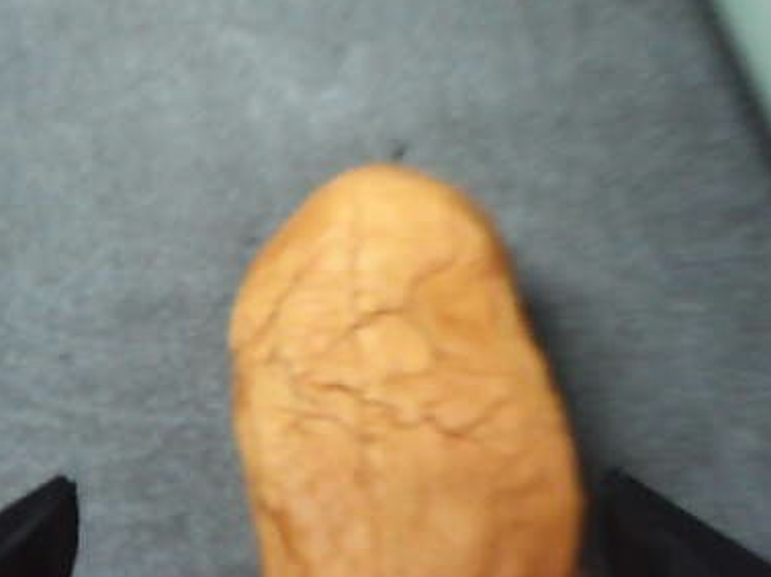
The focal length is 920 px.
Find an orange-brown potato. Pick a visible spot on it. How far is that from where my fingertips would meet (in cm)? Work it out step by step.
Where the fingertips would meet: at (344, 504), depth ≈ 12.3 cm
Orange-brown potato: at (407, 451), depth ≈ 12.6 cm
Forward = object depth - fingertip depth = 12.6 - 12.3 = 0.3 cm
Right of the fingertips ≈ 0.9 cm
Down from the fingertips ≈ -0.7 cm
Straight-line distance = sqrt(forward^2 + right^2 + down^2) = sqrt(0.3^2 + 0.9^2 + (-0.7)^2) = 1.2 cm
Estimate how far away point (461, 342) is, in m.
0.132
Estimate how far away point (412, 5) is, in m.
0.213
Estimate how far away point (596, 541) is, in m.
0.165
